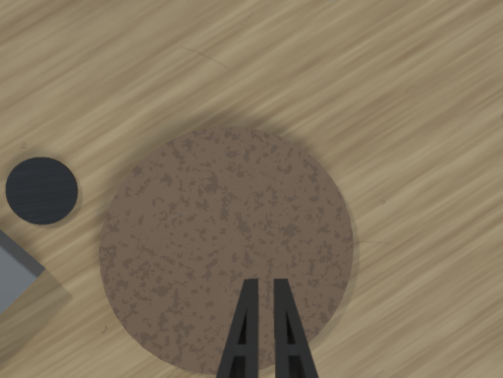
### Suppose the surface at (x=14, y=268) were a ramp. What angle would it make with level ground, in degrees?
1

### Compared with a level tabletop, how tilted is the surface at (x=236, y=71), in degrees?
0

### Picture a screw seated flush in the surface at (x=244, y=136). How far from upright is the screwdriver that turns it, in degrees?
0

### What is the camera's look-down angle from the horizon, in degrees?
79

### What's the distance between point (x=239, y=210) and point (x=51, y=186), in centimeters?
7.1

